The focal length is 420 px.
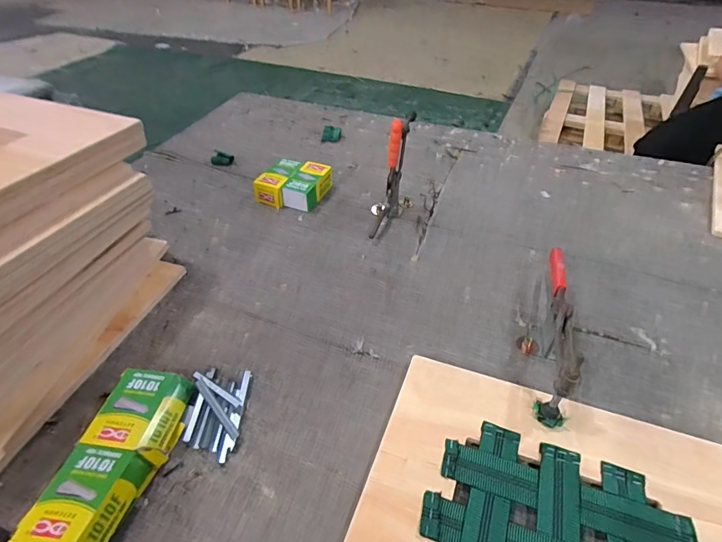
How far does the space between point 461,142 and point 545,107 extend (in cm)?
157.0

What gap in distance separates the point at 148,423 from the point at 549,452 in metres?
0.51

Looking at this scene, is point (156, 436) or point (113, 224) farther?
point (113, 224)

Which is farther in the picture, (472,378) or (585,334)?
(585,334)

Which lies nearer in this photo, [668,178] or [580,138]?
[668,178]

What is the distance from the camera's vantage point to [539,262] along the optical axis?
0.80 metres

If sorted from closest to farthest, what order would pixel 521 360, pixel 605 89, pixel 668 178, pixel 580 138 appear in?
1. pixel 521 360
2. pixel 668 178
3. pixel 580 138
4. pixel 605 89

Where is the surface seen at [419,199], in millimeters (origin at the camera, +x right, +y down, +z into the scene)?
(133, -161, 952)

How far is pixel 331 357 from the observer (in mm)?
642

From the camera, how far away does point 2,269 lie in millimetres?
477

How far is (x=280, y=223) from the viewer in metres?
0.89

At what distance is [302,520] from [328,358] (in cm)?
22.0

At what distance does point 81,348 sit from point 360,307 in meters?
0.42

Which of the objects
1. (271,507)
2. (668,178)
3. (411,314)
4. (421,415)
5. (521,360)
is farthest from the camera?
(668,178)

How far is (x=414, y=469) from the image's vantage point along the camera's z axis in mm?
508

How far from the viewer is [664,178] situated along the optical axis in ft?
3.35

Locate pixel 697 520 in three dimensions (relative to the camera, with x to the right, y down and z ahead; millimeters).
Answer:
(373, 277, 467)

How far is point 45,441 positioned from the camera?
547 mm

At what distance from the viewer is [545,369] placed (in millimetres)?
630

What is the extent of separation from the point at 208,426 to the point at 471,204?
695 millimetres

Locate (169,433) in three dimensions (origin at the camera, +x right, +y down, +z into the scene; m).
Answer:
(-0.247, 0.210, 0.545)

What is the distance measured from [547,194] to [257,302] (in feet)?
2.27

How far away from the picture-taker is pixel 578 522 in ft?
1.55
